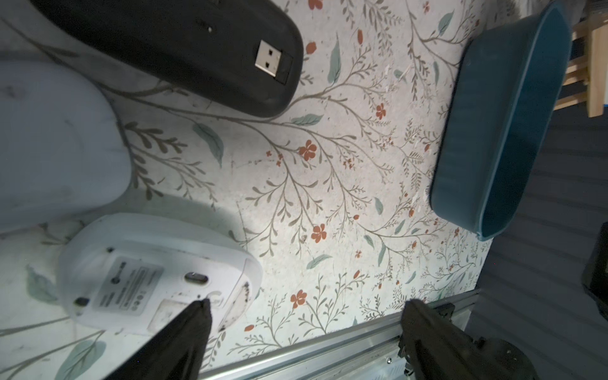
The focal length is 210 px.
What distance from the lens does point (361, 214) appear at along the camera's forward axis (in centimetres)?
22.5

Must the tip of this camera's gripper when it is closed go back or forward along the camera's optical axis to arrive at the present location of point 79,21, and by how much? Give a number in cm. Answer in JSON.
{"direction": "back", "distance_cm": 1.9}

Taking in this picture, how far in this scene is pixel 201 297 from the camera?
11.7 cm

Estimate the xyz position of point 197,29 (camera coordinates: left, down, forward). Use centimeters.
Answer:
(4.6, -6.4, 9.2)

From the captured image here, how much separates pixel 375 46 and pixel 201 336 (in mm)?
218

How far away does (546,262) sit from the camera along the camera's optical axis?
508 mm

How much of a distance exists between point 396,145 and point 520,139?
24.7 cm

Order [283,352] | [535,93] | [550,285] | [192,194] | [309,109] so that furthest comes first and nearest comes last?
1. [550,285]
2. [535,93]
3. [283,352]
4. [309,109]
5. [192,194]

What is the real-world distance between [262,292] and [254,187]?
8.6cm

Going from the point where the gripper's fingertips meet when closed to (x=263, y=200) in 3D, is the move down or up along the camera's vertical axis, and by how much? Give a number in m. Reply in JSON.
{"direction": "up", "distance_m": 0.043}

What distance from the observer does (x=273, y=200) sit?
162 mm

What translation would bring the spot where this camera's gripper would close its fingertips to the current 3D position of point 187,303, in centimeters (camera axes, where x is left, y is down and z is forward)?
(6.2, 0.6, 1.8)

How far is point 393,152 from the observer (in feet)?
0.75

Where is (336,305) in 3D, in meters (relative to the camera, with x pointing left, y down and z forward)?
(-0.037, 0.123, 0.240)

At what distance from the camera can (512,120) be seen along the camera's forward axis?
32.9 cm

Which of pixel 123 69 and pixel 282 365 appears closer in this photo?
pixel 123 69

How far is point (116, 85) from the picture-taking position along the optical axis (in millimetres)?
101

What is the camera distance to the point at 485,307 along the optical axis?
58.3cm

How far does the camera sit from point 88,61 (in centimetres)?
9.5

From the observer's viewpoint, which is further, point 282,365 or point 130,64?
point 282,365

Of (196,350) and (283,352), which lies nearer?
(196,350)

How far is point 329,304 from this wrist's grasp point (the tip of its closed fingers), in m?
0.16

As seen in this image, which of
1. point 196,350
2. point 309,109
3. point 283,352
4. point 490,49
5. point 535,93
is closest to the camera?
point 196,350

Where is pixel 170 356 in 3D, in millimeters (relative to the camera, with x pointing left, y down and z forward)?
(44, 52, 71)

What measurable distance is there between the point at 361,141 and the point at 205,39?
143 millimetres

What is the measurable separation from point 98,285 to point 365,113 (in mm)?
204

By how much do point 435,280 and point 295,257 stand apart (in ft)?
1.09
